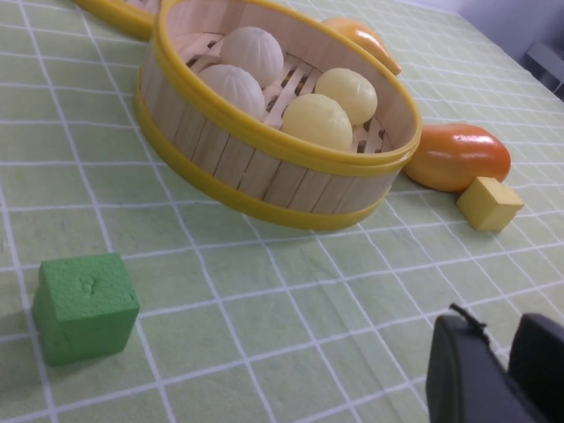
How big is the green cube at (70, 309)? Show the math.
Actual size ≈ 4.7 cm
Opposite edges: (34, 317), (135, 295)
Apparent size = sqrt((135 - 34)^2 + (317 - 295)^2) = 103 px
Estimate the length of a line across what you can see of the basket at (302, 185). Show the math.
Actual size ≈ 19.1 cm
Opposite edges: (148, 51), (395, 175)
Apparent size = sqrt((395 - 148)^2 + (175 - 51)^2) = 276 px
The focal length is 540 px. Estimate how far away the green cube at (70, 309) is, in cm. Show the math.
Depth = focal length * actual size / apparent size = 540 * 4.7 / 103 = 24.6 cm
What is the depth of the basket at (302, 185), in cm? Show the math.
Depth = focal length * actual size / apparent size = 540 * 19.1 / 276 = 37.4 cm
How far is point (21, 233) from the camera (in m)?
0.282
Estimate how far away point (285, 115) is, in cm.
39.0
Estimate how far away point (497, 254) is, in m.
0.458
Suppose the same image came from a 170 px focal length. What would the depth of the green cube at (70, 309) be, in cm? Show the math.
Depth = focal length * actual size / apparent size = 170 * 4.7 / 103 = 7.8 cm
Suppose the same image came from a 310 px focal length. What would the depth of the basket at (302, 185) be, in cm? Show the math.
Depth = focal length * actual size / apparent size = 310 * 19.1 / 276 = 21.5 cm
